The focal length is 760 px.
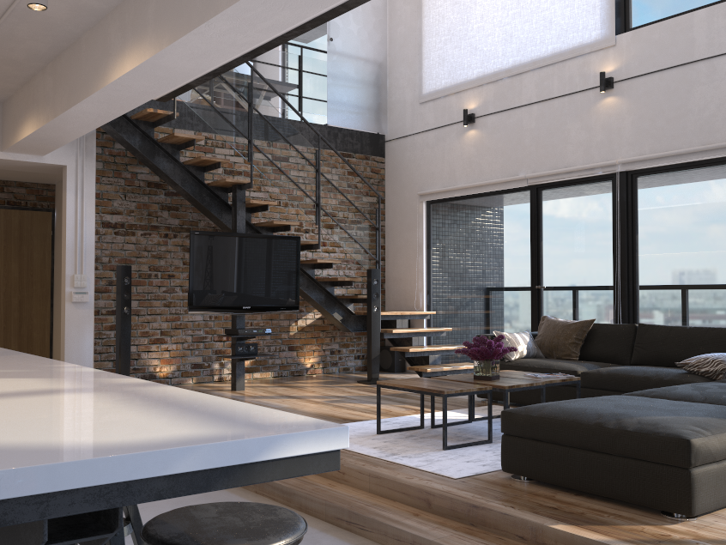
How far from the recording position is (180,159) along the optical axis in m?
7.87

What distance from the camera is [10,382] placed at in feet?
5.86

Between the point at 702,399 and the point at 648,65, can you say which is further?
the point at 648,65

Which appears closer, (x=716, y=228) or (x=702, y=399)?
(x=702, y=399)

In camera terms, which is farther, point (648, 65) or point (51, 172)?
point (51, 172)

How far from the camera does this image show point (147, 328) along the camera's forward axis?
7.59 m

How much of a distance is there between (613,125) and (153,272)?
183 inches

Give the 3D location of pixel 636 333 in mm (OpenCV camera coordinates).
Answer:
(2248, 502, 6353)

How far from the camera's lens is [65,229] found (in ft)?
23.4

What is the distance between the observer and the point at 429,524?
3.38 m

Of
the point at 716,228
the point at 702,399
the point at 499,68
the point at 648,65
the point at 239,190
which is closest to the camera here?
the point at 702,399

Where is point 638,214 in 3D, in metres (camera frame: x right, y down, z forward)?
(2.47, -0.53, 6.95)

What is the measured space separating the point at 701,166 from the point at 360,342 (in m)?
4.37

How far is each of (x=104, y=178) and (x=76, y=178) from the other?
266 mm

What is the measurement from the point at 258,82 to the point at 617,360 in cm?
490

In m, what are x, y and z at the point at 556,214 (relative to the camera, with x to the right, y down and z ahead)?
(1.92, -0.58, 7.64)

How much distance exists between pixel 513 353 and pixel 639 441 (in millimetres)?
3243

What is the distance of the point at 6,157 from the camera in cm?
680

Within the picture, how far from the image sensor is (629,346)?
633 centimetres

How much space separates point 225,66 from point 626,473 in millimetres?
4078

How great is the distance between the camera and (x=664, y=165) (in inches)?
264

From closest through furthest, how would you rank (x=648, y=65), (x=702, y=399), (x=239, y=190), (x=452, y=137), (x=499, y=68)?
(x=702, y=399)
(x=648, y=65)
(x=239, y=190)
(x=499, y=68)
(x=452, y=137)

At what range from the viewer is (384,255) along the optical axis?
955 cm
